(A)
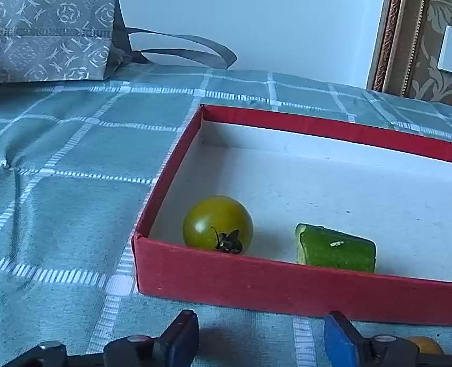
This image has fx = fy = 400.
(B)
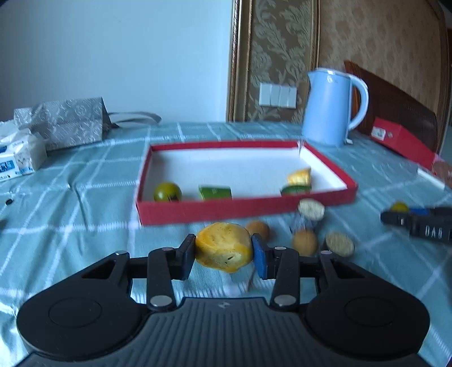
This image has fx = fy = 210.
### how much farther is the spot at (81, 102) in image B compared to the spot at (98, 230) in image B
That's about 0.196 meters.

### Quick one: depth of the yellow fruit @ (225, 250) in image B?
Looks like 0.122 meters.

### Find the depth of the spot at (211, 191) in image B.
Around 0.241 meters.

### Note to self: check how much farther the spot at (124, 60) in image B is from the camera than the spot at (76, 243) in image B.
Estimated 0.405 meters.

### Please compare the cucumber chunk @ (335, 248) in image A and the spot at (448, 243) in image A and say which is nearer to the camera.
Pretty sure it's the cucumber chunk @ (335, 248) in image A.

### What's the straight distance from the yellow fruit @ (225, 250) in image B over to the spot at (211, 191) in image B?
About 0.124 meters, straight-line.

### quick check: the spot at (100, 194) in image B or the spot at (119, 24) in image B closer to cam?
Closer: the spot at (100, 194) in image B

